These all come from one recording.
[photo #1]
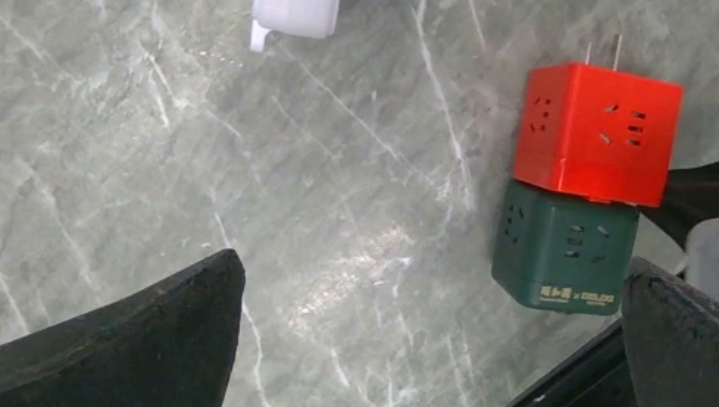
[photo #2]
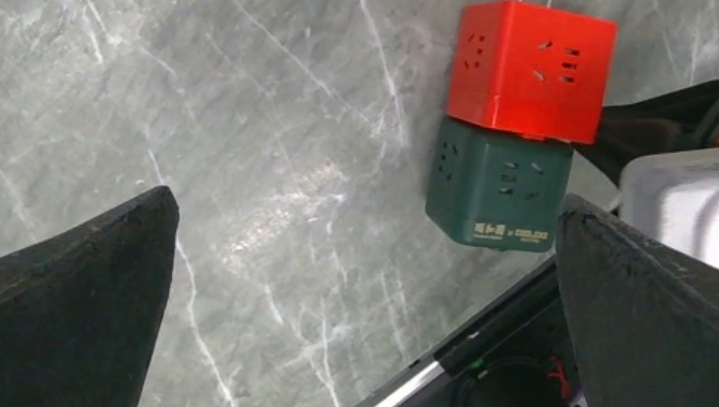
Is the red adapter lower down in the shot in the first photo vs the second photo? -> yes
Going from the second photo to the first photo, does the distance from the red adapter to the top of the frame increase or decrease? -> increase
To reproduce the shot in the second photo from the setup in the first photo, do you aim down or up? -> down
